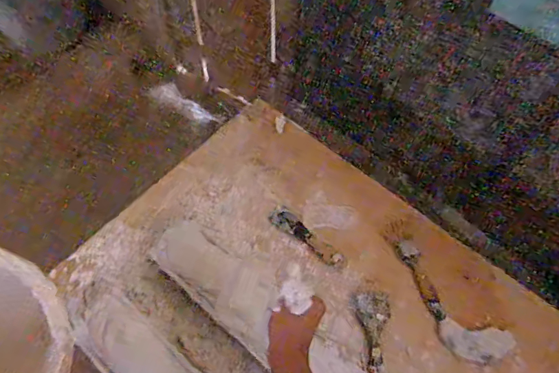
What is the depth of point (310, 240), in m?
0.823
